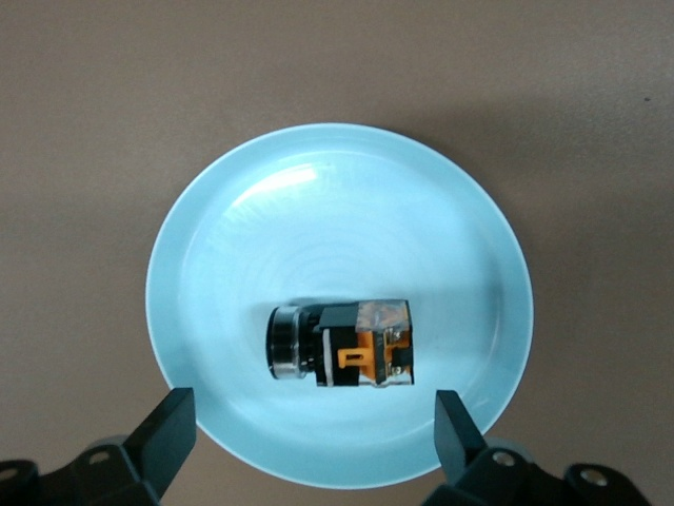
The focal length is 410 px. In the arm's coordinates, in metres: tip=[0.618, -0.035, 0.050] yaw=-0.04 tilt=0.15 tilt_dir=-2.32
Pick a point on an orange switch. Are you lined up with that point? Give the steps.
Orange switch: pixel (342, 342)
Spot straight below the gripper: (320, 390)
Error right in the image: about 0.010 m
Error up in the image: about 0.021 m
Image right, in the arm's axes = (cos(yaw), sin(yaw)) = (cos(-0.04), sin(-0.04)) = (0.999, -0.040)
Image up, in the arm's axes = (-sin(yaw), cos(yaw)) = (0.040, 0.999)
Move = error right * image right + error up * image up = 0.010 * (0.999, -0.040) + 0.021 * (0.040, 0.999) = (0.011, 0.021) m
Target = tip + move = (0.618, -0.035) + (0.011, 0.021) = (0.629, -0.014) m
Distance to move = sqrt(0.011^2 + 0.021^2) = 0.024 m
Lined up (within 0.02 m)? 0.024 >= 0.02, so no
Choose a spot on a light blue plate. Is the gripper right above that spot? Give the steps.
Light blue plate: pixel (337, 211)
Spot straight below the gripper: (320, 390)
Error right in the image: about 0.006 m
Error up in the image: about 0.075 m
Image right, in the arm's axes = (cos(yaw), sin(yaw)) = (cos(-0.04), sin(-0.04)) = (0.999, -0.040)
Image up, in the arm's axes = (-sin(yaw), cos(yaw)) = (0.040, 0.999)
Move = error right * image right + error up * image up = 0.006 * (0.999, -0.040) + 0.075 * (0.040, 0.999) = (0.009, 0.075) m
Target = tip + move = (0.618, -0.035) + (0.009, 0.075) = (0.627, 0.040) m
Distance to move = sqrt(0.009^2 + 0.075^2) = 0.076 m
Lined up (within 0.02 m)? 0.076 >= 0.02, so no
